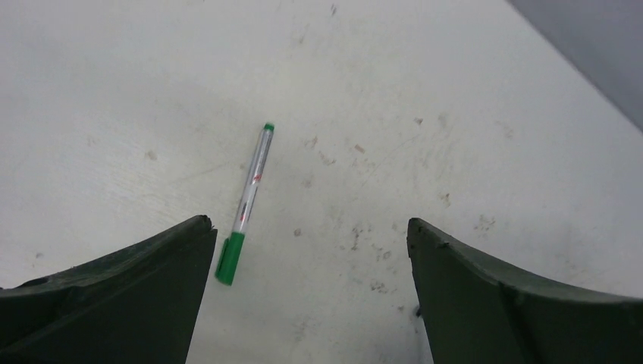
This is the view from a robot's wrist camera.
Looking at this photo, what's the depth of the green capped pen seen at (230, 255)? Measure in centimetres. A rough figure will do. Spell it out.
Twenty-seven centimetres

